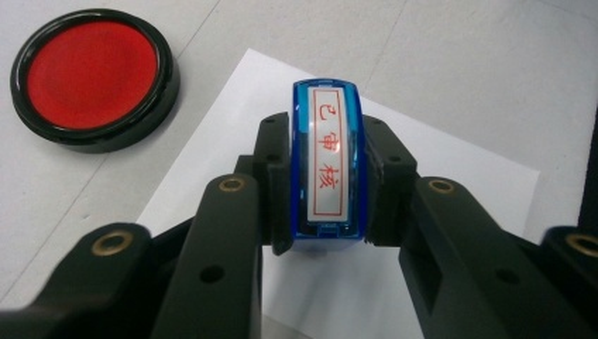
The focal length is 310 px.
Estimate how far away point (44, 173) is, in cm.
13.3
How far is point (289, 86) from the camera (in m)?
0.149
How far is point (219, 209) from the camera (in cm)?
6.9
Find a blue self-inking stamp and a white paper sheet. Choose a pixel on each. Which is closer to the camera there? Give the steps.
Blue self-inking stamp: at (329, 165), depth ≈ 9.4 cm
White paper sheet: at (337, 294), depth ≈ 12.1 cm
Depths: 9.4 < 12.1
Closer: blue self-inking stamp
